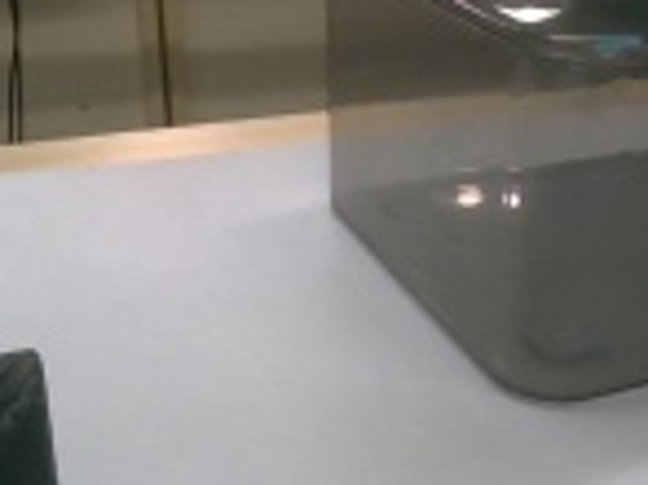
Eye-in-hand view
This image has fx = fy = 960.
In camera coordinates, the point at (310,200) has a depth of 0.379m.
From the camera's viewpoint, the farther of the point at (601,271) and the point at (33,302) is the point at (33,302).
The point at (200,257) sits 0.336m from the camera.
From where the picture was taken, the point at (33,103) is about 1.477m away.
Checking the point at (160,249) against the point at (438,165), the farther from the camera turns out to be the point at (160,249).
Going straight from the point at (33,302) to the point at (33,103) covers 1.239m.
